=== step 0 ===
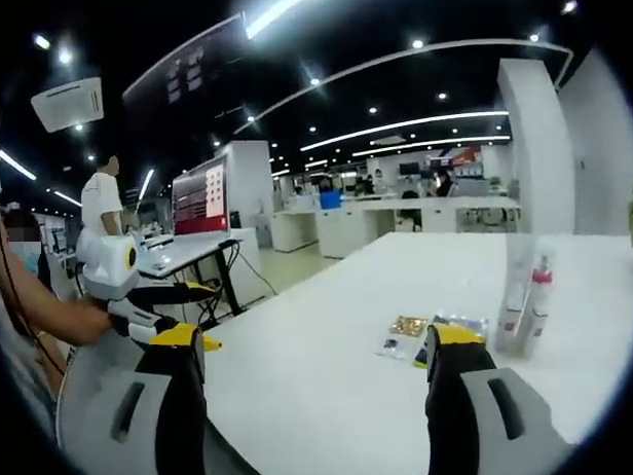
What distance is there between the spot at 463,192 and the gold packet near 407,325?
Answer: About 163.9 inches.
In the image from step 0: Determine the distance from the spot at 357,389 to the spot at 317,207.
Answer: About 133.0 inches.
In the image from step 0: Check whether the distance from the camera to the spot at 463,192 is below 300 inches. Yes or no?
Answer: Yes.
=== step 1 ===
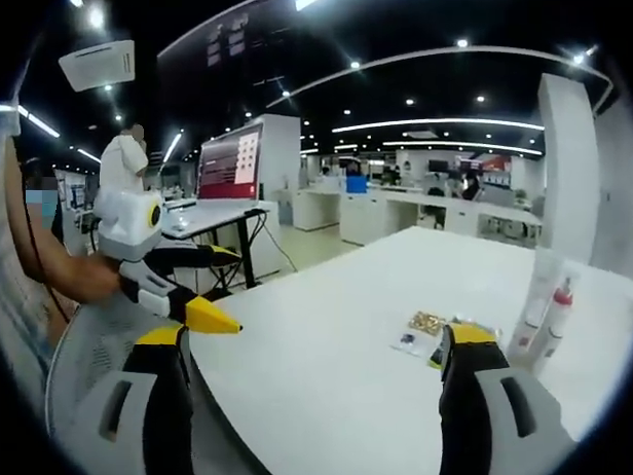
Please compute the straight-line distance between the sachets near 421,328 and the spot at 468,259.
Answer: About 17.9 inches.
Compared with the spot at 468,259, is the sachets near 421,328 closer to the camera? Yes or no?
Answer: Yes.
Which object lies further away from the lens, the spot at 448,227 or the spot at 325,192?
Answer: The spot at 325,192.
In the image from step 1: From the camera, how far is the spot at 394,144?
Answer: About 206.8 inches.
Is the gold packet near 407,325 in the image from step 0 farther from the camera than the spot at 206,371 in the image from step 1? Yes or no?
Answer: Yes.
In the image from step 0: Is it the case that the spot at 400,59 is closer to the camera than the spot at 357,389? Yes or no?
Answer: No.
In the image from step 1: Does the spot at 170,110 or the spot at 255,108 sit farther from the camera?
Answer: The spot at 255,108.
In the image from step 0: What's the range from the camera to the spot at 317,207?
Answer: About 140.0 inches.
